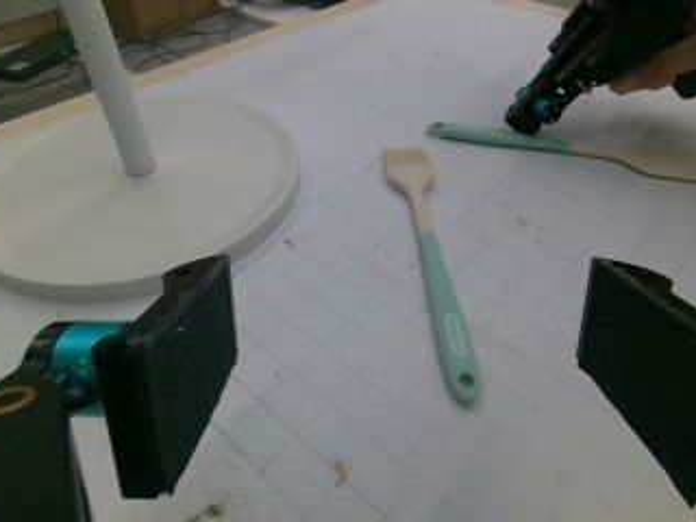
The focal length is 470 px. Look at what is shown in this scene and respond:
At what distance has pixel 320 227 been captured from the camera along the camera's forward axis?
28.9cm

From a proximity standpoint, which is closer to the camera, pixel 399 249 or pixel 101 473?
pixel 101 473

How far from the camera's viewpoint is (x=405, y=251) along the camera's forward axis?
27.4 centimetres

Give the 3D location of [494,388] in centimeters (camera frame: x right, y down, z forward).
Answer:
(6.7, 5.8, 21.2)

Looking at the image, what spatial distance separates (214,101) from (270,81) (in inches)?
2.77

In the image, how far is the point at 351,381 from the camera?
0.705 ft

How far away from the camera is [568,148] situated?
34.6 cm

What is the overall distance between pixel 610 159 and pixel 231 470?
12.83 inches

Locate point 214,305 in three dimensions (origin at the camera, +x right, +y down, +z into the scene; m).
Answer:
(-0.026, 0.009, 0.092)

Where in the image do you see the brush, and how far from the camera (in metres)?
(433, 262), 0.260 metres

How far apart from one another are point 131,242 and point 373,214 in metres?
0.142

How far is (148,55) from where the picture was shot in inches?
79.46

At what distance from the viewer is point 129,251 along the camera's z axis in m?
0.260

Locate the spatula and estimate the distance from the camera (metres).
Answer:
(597, 153), 0.342 metres

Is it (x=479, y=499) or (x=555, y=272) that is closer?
(x=479, y=499)

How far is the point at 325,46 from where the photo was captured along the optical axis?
0.491 metres

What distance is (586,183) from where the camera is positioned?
321 mm

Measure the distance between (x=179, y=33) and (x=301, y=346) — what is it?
2368 mm

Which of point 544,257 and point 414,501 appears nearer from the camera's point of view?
point 414,501
